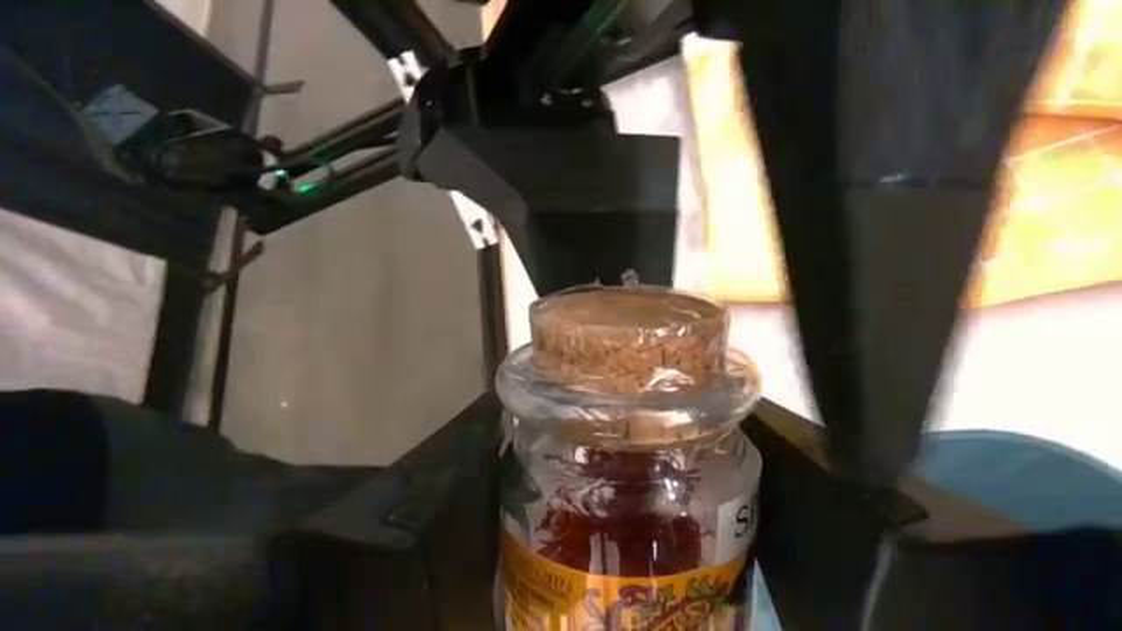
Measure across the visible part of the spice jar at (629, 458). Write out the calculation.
Actual span ≈ 3.6 cm
Edge pixels: (505, 458), (759, 458)
Span in the image = 759 - 505 = 254 px
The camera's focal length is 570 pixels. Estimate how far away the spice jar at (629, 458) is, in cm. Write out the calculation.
Depth = focal length × actual span / span in the image = 570 × 3.6 / 254 = 8.1 cm
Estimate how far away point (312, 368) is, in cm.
172.0
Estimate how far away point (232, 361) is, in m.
1.907
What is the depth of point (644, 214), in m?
0.132
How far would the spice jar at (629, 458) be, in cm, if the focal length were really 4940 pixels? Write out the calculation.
Depth = focal length × actual span / span in the image = 4940 × 3.6 / 254 = 70.0 cm
